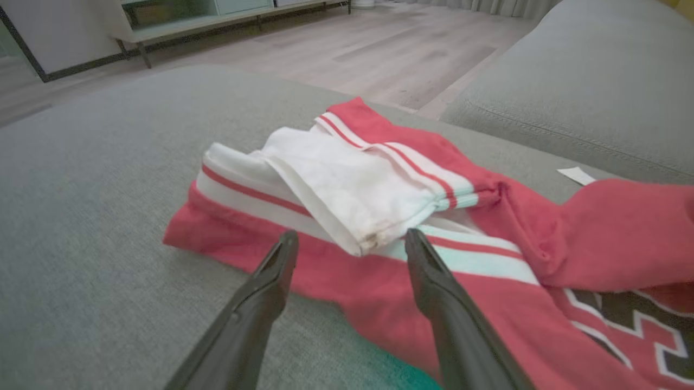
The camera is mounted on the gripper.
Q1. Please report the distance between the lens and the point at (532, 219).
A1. 0.122 m.

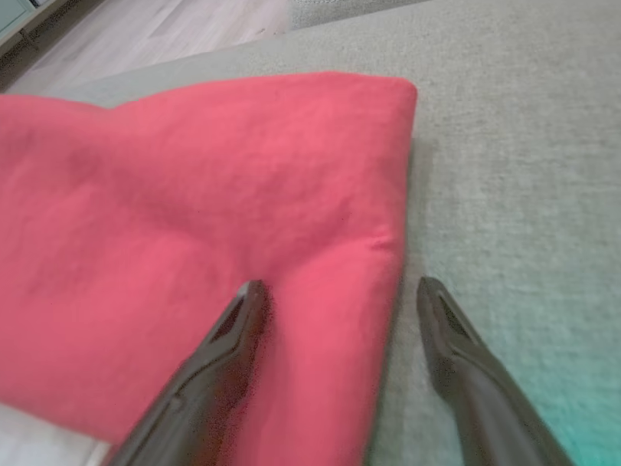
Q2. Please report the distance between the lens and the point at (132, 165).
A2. 0.121 m.

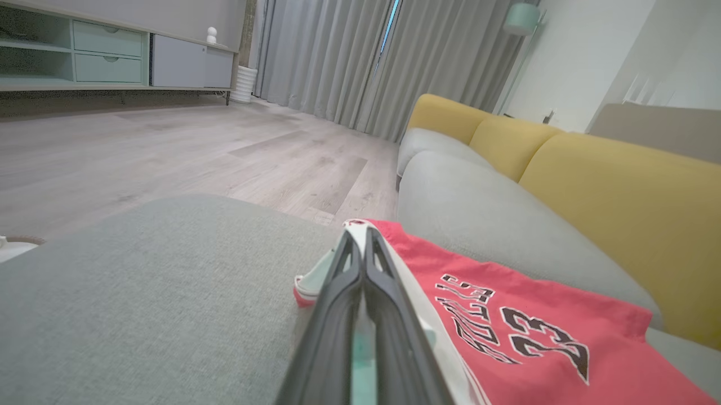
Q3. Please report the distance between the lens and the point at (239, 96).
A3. 2.863 m.

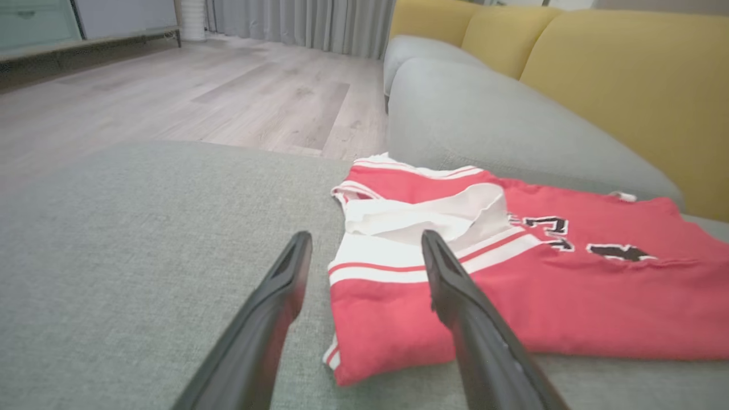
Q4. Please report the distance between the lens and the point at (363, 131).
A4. 1.372 m.

